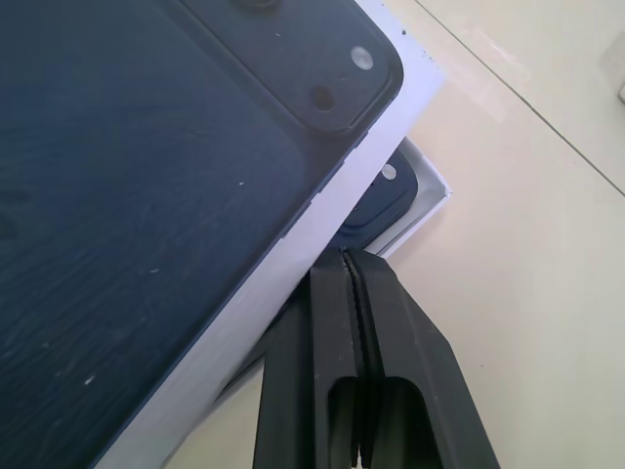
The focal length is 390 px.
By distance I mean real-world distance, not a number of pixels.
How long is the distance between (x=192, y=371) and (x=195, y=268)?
0.059 ft

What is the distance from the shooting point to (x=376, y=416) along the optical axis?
0.06 m

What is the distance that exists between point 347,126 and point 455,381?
0.06m

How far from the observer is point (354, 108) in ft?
0.29

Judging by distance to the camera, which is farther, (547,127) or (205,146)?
(547,127)

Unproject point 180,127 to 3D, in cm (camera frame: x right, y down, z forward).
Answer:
(-2.5, -2.1, 7.6)

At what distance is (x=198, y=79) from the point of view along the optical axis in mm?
80

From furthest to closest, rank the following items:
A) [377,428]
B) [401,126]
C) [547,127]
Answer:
1. [547,127]
2. [401,126]
3. [377,428]

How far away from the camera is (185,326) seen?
0.220 ft

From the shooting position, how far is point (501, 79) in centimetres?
23.5

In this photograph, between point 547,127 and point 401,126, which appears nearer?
point 401,126

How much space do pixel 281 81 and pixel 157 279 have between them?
51mm

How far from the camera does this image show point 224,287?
0.07m

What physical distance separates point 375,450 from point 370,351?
0.02 m

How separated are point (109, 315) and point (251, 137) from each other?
0.142ft

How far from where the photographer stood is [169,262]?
0.07 m

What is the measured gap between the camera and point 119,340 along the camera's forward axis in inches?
2.49

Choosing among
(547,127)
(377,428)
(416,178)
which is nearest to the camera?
(377,428)

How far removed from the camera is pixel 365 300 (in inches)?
2.71

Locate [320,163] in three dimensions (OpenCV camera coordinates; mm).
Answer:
(3, -15, 84)

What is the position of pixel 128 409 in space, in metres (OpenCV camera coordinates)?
(-0.029, 0.028, 0.061)

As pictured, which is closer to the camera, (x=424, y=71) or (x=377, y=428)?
(x=377, y=428)
